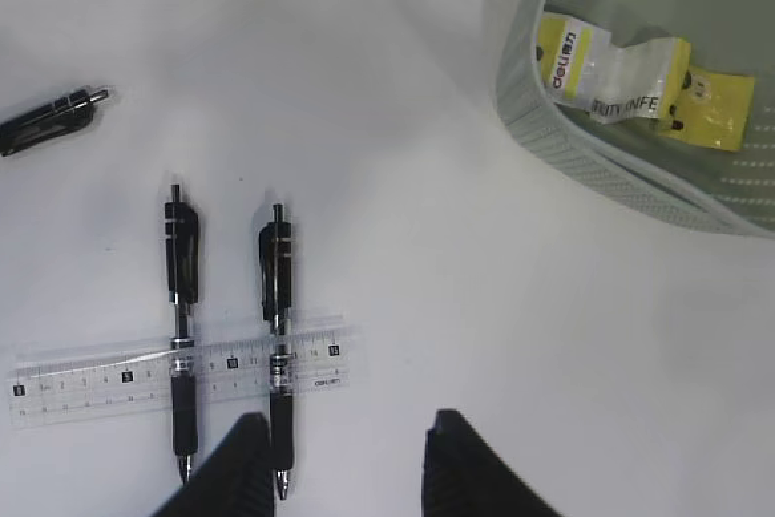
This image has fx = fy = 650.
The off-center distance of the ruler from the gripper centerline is 10.5 centimeters left.
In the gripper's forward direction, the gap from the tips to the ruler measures 17.5 centimeters.
